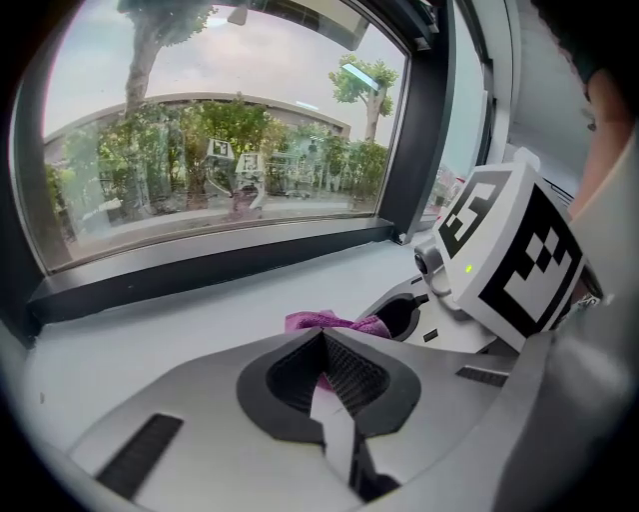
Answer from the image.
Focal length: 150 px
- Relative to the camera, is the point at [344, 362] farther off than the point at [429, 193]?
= No.
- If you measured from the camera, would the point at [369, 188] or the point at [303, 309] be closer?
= point at [303, 309]
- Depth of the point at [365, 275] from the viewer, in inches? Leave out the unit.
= 11.3
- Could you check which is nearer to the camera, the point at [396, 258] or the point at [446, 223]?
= point at [446, 223]
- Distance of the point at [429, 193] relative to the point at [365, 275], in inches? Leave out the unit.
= 12.7
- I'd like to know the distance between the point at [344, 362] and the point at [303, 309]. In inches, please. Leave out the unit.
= 5.4
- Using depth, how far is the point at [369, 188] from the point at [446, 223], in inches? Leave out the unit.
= 15.5
